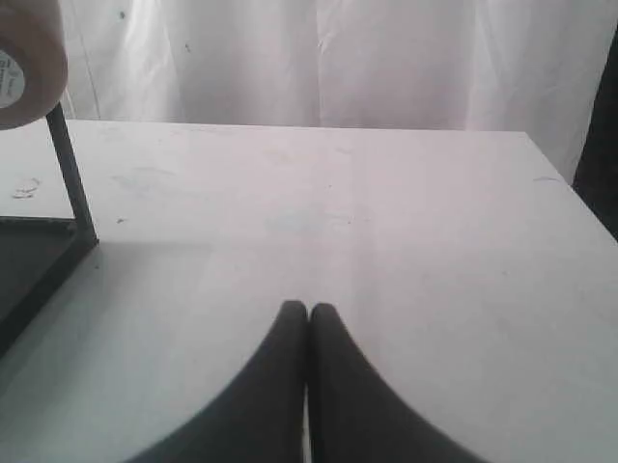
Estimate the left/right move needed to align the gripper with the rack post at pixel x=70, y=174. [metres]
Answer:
left by 0.204 m
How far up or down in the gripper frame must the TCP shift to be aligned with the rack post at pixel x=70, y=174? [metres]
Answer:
down by 0.044 m
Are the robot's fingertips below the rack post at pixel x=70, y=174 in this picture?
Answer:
yes
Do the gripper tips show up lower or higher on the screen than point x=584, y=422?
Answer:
higher
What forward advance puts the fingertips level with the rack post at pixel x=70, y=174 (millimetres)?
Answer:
305 mm
